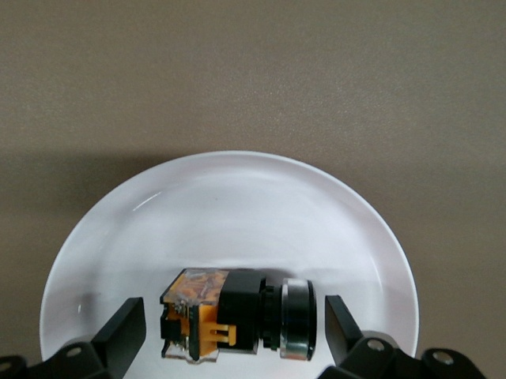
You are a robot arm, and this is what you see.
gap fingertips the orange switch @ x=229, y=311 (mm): 37
